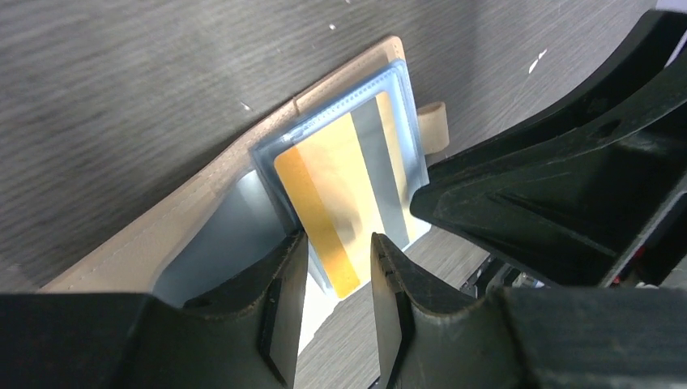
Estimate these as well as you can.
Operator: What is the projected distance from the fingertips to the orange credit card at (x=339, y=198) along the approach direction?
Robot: 1.2cm
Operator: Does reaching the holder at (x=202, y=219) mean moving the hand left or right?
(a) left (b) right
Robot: a
